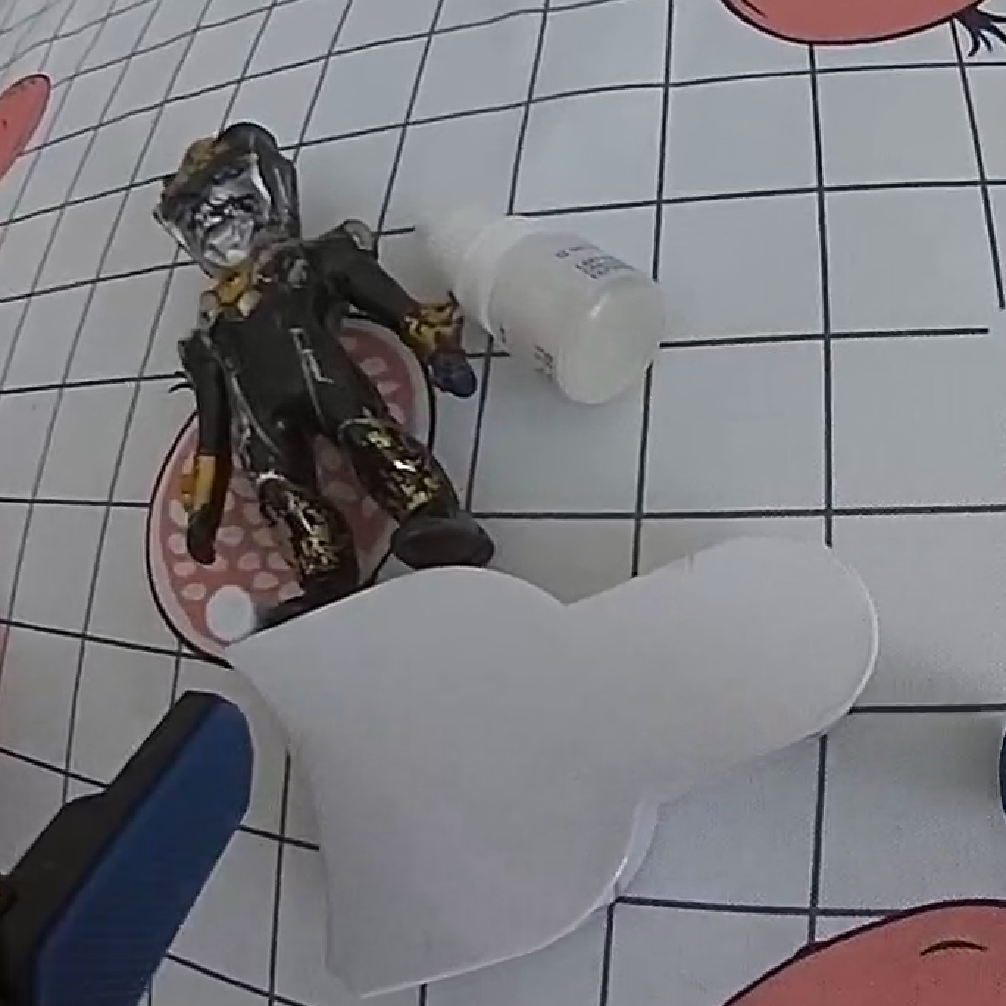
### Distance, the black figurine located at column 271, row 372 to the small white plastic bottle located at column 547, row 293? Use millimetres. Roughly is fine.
46 mm

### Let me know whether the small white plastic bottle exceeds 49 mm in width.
nope

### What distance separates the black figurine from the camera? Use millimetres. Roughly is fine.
137 mm

